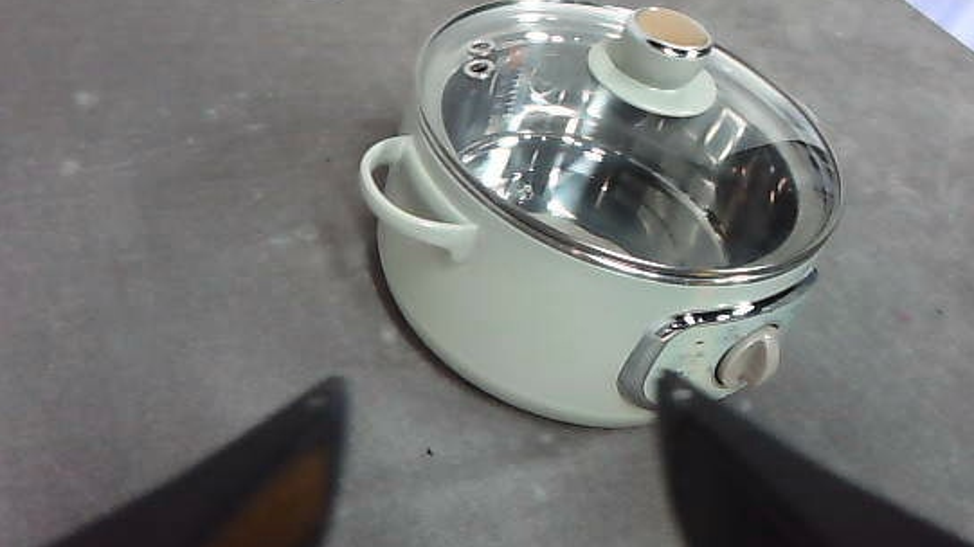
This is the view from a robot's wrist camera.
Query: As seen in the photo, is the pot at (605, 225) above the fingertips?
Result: Yes.
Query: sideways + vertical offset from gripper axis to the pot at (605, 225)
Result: 0.069 metres to the right and 0.111 metres down.
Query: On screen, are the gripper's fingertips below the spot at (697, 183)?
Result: Yes.
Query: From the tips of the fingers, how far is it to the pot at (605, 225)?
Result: 0.413 metres.
